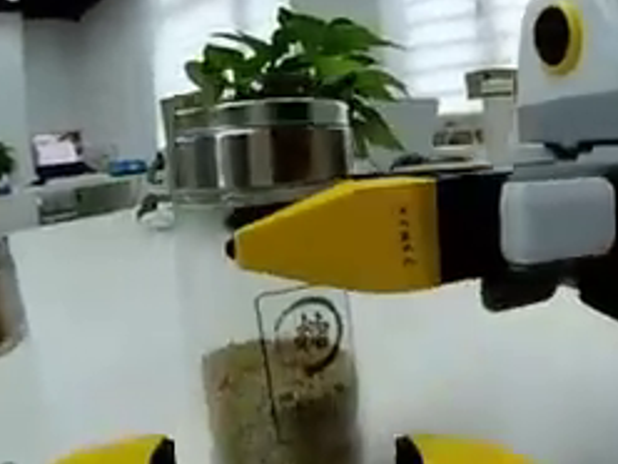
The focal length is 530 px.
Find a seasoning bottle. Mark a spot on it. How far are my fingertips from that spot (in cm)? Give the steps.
Where the fingertips would meet: at (280, 412), depth ≈ 12.4 cm
Seasoning bottle: at (277, 357), depth ≈ 13.9 cm
Forward = object depth − fingertip depth = 13.9 − 12.4 = 1.5 cm
Right of the fingertips ≈ -0.1 cm
Down from the fingertips ≈ -1.0 cm
Straight-line distance = √(forward² + right² + down²) = √(1.5² + (-0.1)² + (-1.0)²) = 1.8 cm
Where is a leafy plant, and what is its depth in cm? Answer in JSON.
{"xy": [310, 41], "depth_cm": 86.5}
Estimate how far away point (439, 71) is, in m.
2.44
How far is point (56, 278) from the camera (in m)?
0.58
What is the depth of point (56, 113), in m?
5.02
